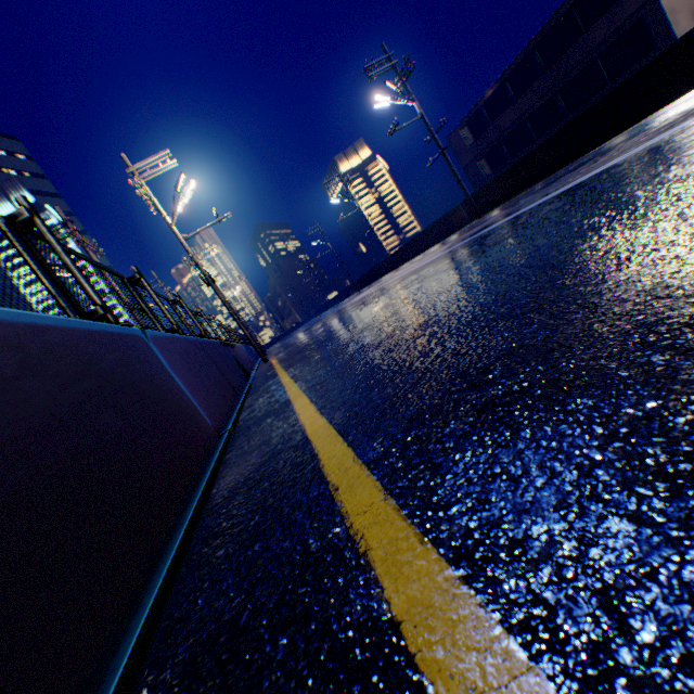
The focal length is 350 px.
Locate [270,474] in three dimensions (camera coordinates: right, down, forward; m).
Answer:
(-0.39, 0.65, 1.76)

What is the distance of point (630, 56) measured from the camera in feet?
60.5

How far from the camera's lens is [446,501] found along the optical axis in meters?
0.84

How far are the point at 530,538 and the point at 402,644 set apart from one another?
0.95ft

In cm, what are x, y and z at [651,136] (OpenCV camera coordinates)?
(474, -329, 541)

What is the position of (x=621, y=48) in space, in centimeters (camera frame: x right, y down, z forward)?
(1467, -1594, 1852)

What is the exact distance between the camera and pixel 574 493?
2.15ft

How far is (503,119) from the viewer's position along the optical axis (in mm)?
25656

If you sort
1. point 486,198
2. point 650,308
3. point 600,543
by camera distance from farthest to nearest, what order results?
point 486,198
point 650,308
point 600,543

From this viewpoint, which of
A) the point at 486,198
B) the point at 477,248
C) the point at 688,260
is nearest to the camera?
the point at 688,260

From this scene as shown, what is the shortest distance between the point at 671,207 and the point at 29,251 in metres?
4.50

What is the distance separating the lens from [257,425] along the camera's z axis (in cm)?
315

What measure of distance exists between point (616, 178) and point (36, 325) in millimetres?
5140

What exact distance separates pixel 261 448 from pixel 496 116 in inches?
1294

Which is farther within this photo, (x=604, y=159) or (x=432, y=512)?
(x=604, y=159)

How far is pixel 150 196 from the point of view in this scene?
13.8m

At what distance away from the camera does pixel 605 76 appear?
19781 millimetres

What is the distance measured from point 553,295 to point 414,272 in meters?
8.46

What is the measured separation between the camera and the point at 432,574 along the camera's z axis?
0.68 m

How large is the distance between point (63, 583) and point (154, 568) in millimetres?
371

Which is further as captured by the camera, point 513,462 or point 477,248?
point 477,248

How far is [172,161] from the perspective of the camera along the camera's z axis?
13.9 m

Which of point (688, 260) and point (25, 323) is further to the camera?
point (25, 323)
